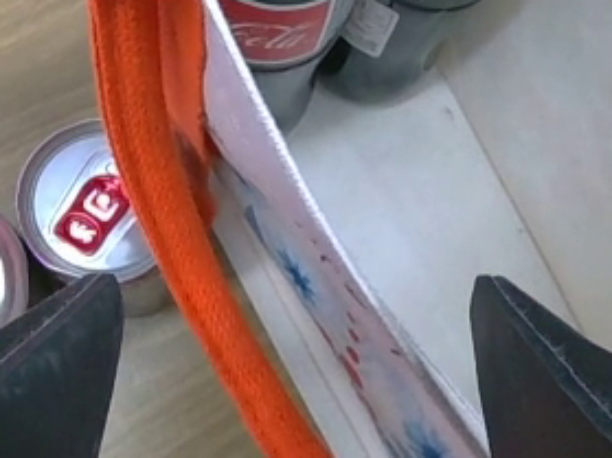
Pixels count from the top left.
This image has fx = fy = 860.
- foreground pick, the point at column 161, row 437 vs the orange strap located at column 139, row 90: the orange strap located at column 139, row 90
- the point at column 593, row 419 or the point at column 112, row 60 in front: the point at column 593, row 419
- depth difference (the point at column 567, row 143 farther than the point at column 567, row 342): 0.246 meters
- viewer distance to the point at column 259, row 47: 0.269 meters
- camera-to-point at column 82, row 112 distance: 0.400 meters
